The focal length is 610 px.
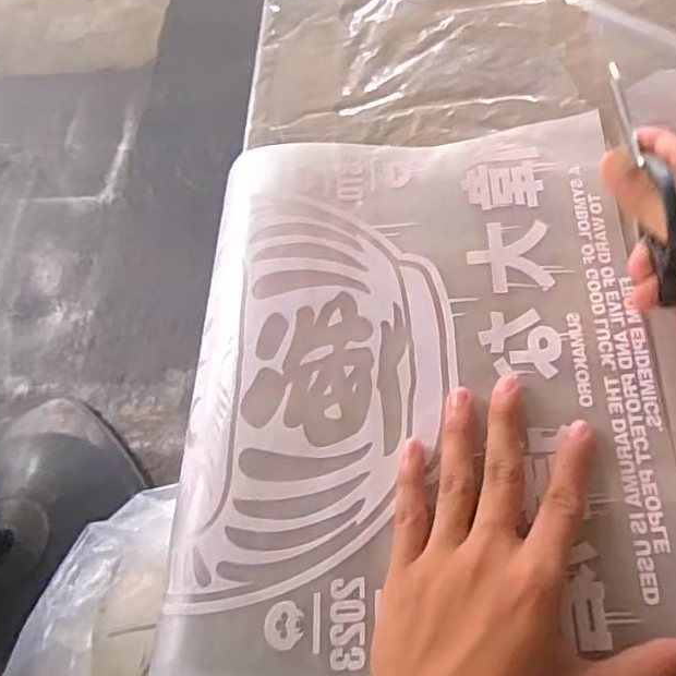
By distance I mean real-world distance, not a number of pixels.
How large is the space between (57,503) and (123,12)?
1.28 m

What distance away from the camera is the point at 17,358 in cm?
135.6

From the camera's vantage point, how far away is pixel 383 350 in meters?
0.34

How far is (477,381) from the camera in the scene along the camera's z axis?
0.33 m

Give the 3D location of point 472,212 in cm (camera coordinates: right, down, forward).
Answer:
(8.4, -7.7, 36.2)

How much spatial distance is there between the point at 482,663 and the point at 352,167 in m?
0.28

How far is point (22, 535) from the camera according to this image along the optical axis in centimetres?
117.6

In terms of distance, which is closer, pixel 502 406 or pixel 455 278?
pixel 502 406

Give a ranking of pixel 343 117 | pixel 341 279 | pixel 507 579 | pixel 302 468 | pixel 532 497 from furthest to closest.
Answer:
pixel 343 117 > pixel 341 279 > pixel 302 468 > pixel 532 497 > pixel 507 579

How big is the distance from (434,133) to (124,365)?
1.05 m

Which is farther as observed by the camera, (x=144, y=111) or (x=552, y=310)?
(x=144, y=111)

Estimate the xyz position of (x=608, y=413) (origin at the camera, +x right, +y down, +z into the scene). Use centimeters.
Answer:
(14.3, 3.9, 30.4)

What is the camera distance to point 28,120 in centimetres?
161.6

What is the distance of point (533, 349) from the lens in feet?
1.07

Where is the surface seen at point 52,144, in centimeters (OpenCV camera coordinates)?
(-66.3, -47.2, 158.7)

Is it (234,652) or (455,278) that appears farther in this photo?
(455,278)

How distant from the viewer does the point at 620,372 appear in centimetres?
30.8

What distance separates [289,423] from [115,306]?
110.5cm

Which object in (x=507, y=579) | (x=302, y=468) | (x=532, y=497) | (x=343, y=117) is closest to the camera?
(x=507, y=579)

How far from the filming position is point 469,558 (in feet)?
0.89

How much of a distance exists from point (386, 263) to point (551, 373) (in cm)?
11.5

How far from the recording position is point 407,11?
17.05 inches

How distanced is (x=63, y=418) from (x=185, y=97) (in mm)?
808
